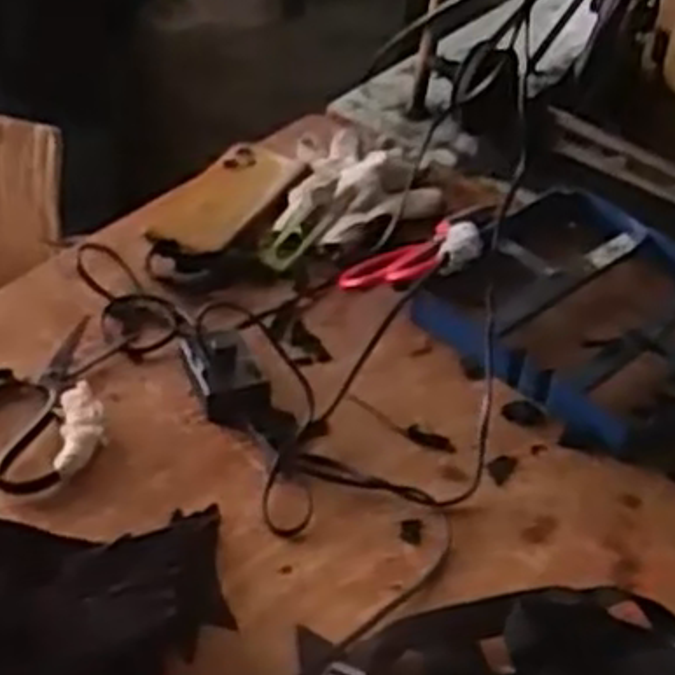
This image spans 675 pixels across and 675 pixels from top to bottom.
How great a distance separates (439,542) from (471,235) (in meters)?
0.258

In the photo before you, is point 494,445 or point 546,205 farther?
point 546,205

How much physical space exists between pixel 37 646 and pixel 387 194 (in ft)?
1.731

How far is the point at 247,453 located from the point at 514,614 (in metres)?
0.218

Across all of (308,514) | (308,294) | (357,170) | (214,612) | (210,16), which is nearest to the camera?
(214,612)

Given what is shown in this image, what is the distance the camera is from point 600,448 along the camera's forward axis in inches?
31.73

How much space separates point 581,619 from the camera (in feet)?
2.169

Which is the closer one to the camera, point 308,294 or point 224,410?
point 224,410

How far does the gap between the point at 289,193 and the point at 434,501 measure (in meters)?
0.337

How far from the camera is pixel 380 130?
1099mm

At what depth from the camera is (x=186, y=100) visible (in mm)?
1700

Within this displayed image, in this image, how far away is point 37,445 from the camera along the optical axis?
30.23 inches

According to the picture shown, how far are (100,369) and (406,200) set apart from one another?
0.310 meters

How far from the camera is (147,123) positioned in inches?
67.20

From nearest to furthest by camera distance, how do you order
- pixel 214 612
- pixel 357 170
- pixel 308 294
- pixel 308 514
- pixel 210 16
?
pixel 214 612, pixel 308 514, pixel 308 294, pixel 357 170, pixel 210 16

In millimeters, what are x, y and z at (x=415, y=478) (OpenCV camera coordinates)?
(53, 96, 780)

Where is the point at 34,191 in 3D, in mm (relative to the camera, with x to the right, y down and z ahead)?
(-322, -153, 1290)

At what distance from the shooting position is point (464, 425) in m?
0.821

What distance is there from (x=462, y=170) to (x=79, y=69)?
0.760 m

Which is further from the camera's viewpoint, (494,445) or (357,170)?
(357,170)

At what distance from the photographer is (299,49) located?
1684mm

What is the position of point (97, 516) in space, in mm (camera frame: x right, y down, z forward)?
(-153, 115, 743)

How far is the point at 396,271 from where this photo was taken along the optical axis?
0.872 metres
